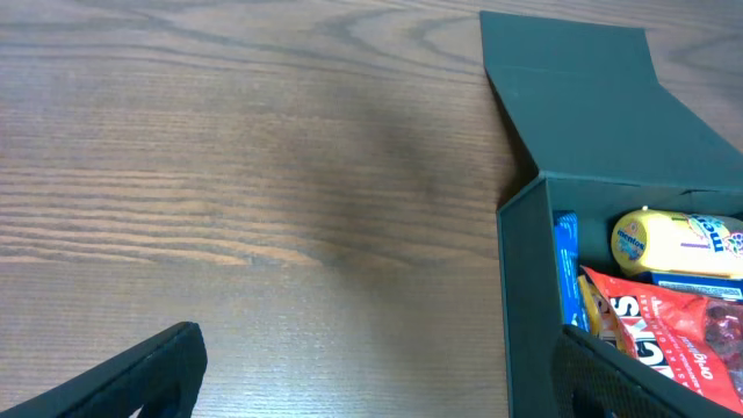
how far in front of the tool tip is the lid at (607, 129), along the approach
Close to 25.9 centimetres.
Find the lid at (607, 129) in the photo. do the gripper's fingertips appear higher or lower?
In the photo, the gripper's fingertips appear lower than the lid at (607, 129).
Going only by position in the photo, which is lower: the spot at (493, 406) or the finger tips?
In the photo, the spot at (493, 406) appears lower than the finger tips.
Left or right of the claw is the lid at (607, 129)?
Should be right.
